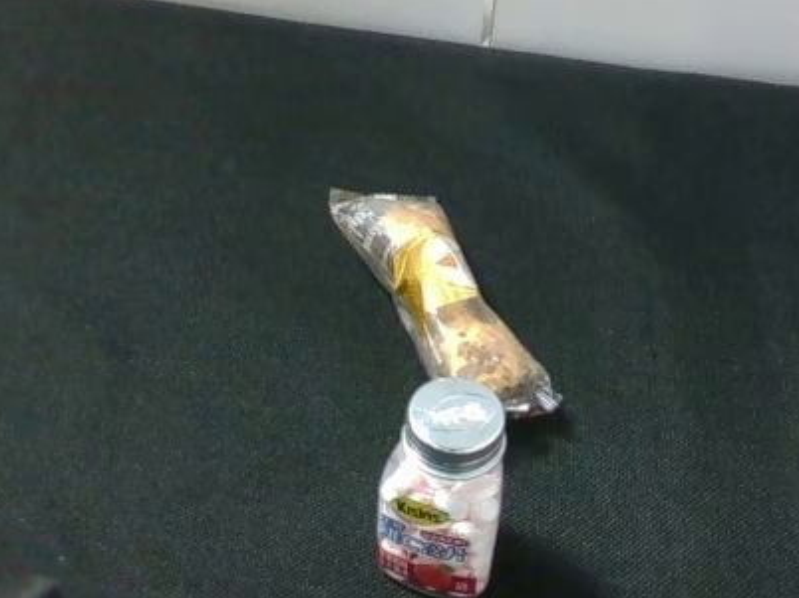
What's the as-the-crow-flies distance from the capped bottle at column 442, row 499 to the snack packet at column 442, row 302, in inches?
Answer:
4.4 inches
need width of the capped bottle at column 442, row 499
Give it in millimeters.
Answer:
41 millimeters
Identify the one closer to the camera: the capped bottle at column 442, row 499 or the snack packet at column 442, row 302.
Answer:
the capped bottle
